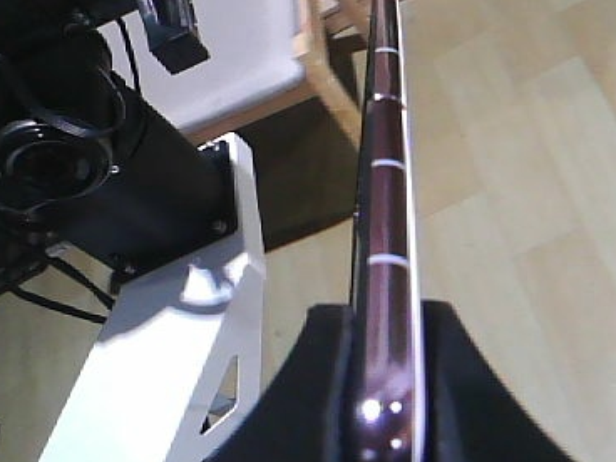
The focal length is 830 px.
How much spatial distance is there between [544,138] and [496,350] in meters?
0.39

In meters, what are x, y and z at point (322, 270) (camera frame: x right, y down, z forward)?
(0.027, 0.071, 1.516)

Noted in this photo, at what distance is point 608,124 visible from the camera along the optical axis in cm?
136.1

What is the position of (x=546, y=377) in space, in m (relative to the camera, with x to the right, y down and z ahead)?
(0.345, 0.212, 1.201)

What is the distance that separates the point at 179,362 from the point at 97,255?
8.3cm

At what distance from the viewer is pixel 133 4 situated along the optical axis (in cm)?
39.3

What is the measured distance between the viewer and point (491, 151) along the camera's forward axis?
1.45 m

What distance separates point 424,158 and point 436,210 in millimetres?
117

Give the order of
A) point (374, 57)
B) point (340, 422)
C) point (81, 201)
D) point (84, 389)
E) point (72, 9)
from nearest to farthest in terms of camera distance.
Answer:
1. point (340, 422)
2. point (374, 57)
3. point (72, 9)
4. point (81, 201)
5. point (84, 389)

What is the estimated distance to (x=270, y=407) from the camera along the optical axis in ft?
0.30

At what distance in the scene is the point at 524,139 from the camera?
1424 millimetres

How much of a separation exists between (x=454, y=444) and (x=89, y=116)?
0.37 metres

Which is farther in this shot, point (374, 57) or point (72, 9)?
point (72, 9)

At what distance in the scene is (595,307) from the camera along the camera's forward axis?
47.95 inches

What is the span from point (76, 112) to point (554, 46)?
1257 mm

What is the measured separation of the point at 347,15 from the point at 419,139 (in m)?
0.30

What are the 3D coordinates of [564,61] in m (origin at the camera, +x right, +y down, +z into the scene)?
(0.470, -0.310, 1.467)

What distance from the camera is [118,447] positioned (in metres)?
0.50

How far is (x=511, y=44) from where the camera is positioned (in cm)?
154.7

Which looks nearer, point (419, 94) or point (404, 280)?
point (404, 280)

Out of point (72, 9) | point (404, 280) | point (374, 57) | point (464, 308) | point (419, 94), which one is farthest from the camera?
point (419, 94)

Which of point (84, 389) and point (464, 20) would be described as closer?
point (84, 389)

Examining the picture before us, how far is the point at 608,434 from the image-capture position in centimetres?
112.5
